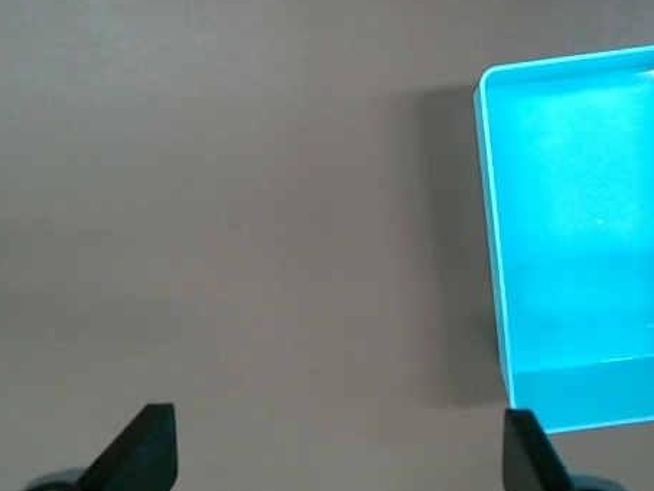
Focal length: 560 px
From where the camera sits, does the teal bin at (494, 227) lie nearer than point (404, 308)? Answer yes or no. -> Yes
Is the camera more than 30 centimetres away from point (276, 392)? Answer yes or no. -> Yes
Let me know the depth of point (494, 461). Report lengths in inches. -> 23.8 inches
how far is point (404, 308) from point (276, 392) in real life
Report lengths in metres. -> 0.166 metres
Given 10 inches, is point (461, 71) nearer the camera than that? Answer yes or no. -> No
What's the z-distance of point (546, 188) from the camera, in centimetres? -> 53.4 centimetres
